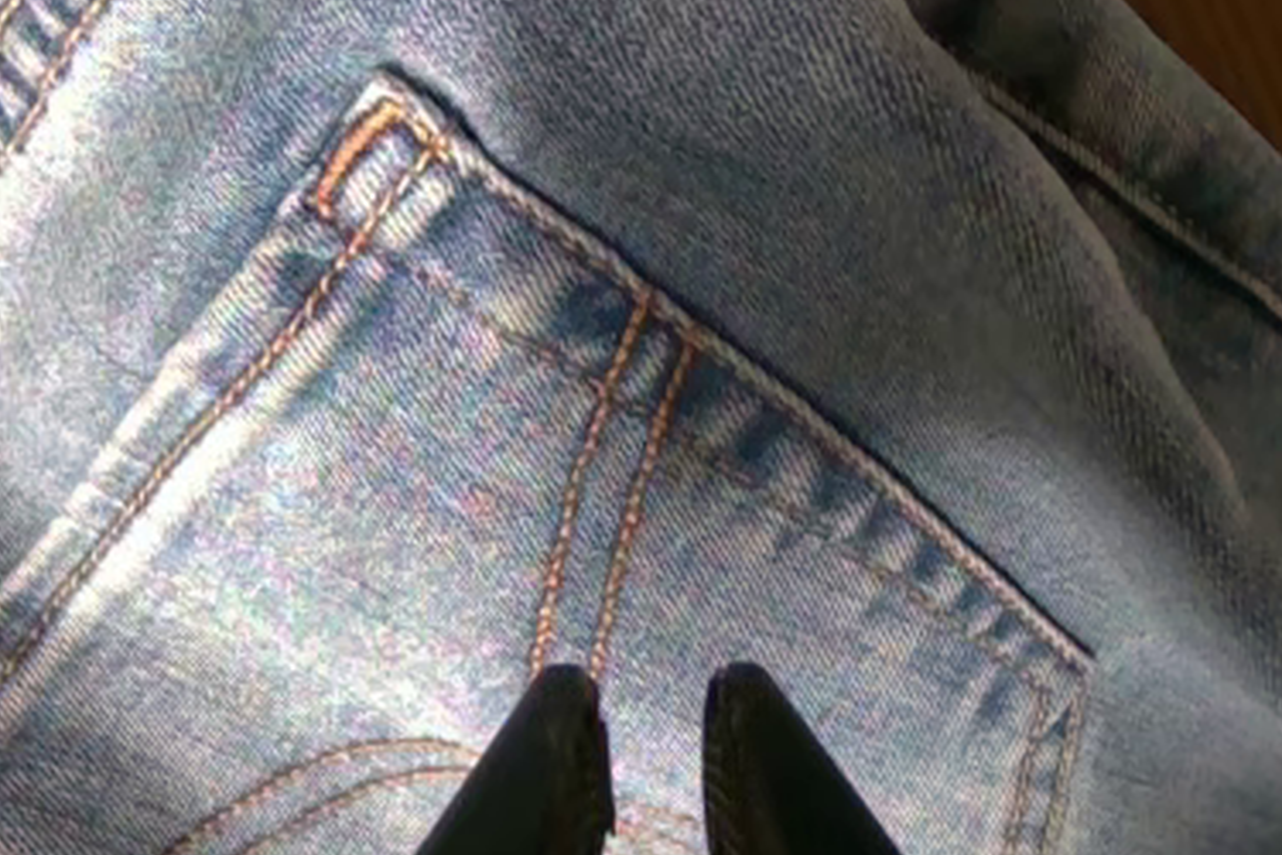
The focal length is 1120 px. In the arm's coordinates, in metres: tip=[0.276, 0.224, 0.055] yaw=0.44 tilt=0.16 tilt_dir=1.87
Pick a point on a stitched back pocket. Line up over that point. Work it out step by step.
Stitched back pocket: at (452, 480)
Spot straight below the gripper: (642, 566)
Gap right in the picture ~ -0.020 m
Gap up in the picture ~ 0.012 m
Picture right, in the arm's axes = (cos(yaw), sin(yaw)) = (cos(0.44), sin(0.44)) = (0.905, 0.426)
Picture up, in the arm's axes = (-sin(yaw), cos(yaw)) = (-0.426, 0.905)
Move = gap right * picture right + gap up * picture up = -0.020 * (0.905, 0.426) + 0.012 * (-0.426, 0.905) = (-0.023, 0.002) m
New position = tip + move = (0.276, 0.224) + (-0.023, 0.002) = (0.253, 0.226) m
Distance to move = sqrt((-0.023)**2 + 0.002**2) = 0.023 m
Lined up before moving (within 0.02 m)? 0.023 >= 0.02, so no
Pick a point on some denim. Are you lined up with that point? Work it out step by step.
Denim: at (398, 220)
Spot straight below the gripper: (642, 566)
Gap right in the picture ~ -0.023 m
Gap up in the picture ~ 0.041 m
Picture right, in the arm's axes = (cos(yaw), sin(yaw)) = (cos(0.44), sin(0.44)) = (0.905, 0.426)
Picture up, in the arm's axes = (-sin(yaw), cos(yaw)) = (-0.426, 0.905)
Move = gap right * picture right + gap up * picture up = -0.023 * (0.905, 0.426) + 0.041 * (-0.426, 0.905) = (-0.038, 0.027) m
New position = tip + move = (0.276, 0.224) + (-0.038, 0.027) = (0.238, 0.251) m
Distance to move = sqrt((-0.038)**2 + 0.027**2) = 0.047 m
Lined up (within 0.02 m)? 0.047 >= 0.02, so no
